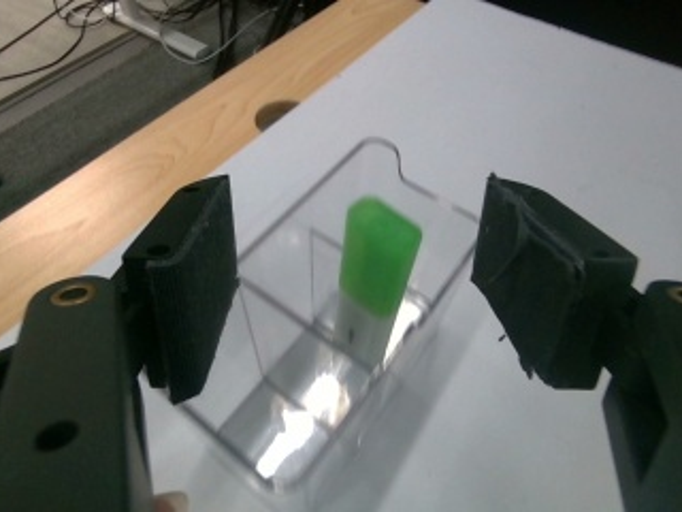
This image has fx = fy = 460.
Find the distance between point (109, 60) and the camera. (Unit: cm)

approx. 153.9 cm

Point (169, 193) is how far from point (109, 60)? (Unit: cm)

approx. 150.5 cm

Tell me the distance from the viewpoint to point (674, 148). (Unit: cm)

approx. 35.8 cm

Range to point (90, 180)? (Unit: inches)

approx. 13.4 in

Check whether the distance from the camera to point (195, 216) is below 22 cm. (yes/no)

yes

